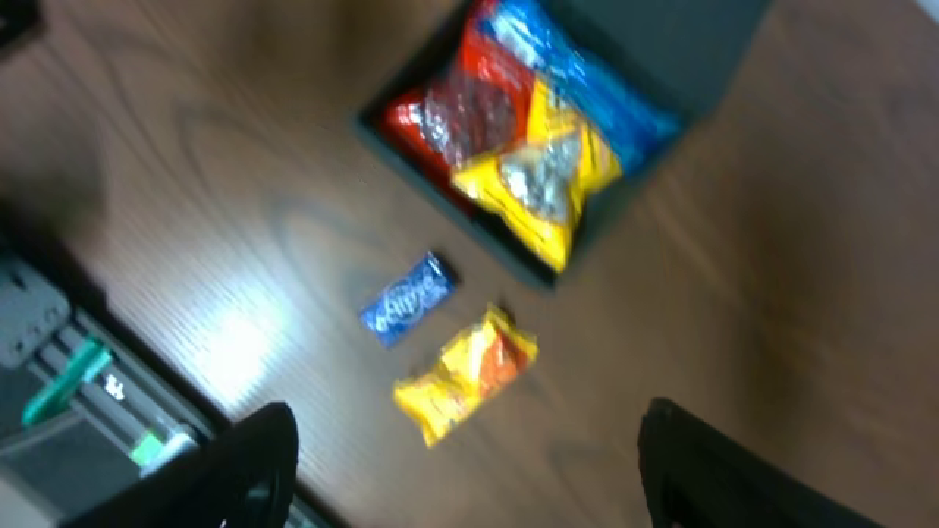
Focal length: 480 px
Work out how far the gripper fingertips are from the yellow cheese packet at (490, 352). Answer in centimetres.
Close to 30.5 centimetres.
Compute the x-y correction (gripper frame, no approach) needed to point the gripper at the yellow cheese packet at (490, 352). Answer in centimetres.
It's 2.0 centimetres right and 16.2 centimetres down in the gripper's frame.
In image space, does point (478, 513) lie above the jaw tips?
No.
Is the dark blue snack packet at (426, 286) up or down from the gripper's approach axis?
It's down in the gripper's frame.
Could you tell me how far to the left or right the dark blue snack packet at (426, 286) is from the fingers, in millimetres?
Something like 34 millimetres left.
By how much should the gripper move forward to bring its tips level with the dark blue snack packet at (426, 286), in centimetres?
The dark blue snack packet at (426, 286): 28.3 centimetres.
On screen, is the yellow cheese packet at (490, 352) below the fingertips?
No.
